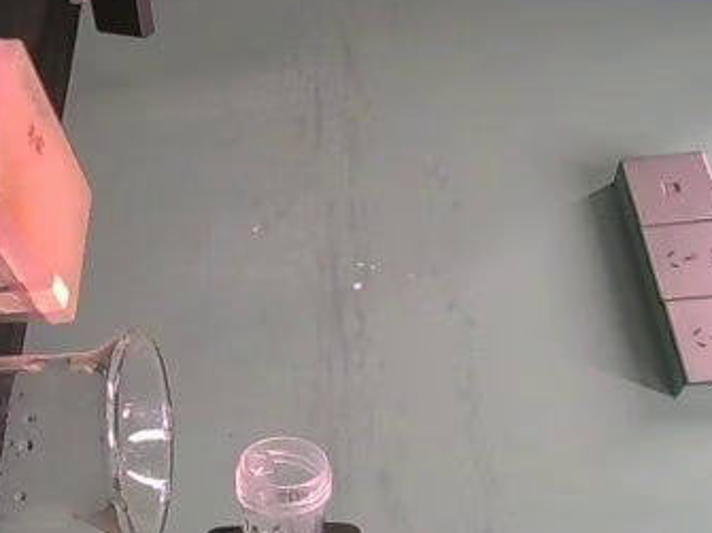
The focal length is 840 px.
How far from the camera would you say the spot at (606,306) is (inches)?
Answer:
34.3
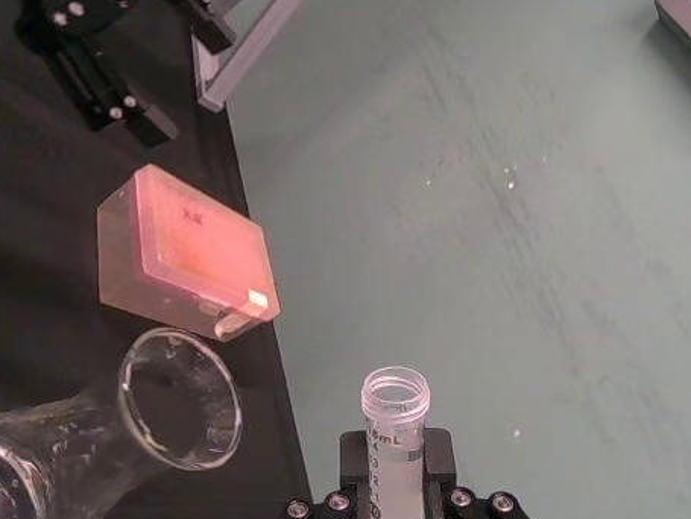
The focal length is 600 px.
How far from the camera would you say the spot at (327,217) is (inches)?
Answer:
39.6
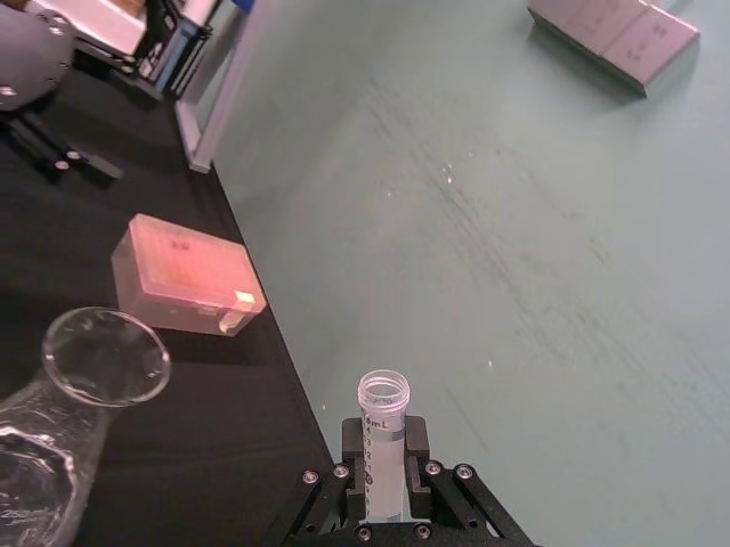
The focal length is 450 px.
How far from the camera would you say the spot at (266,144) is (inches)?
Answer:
46.9
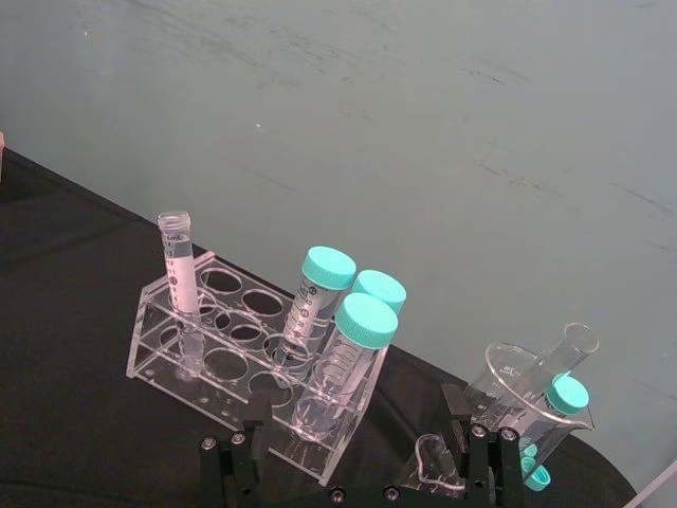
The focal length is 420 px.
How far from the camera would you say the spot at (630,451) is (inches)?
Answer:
30.0
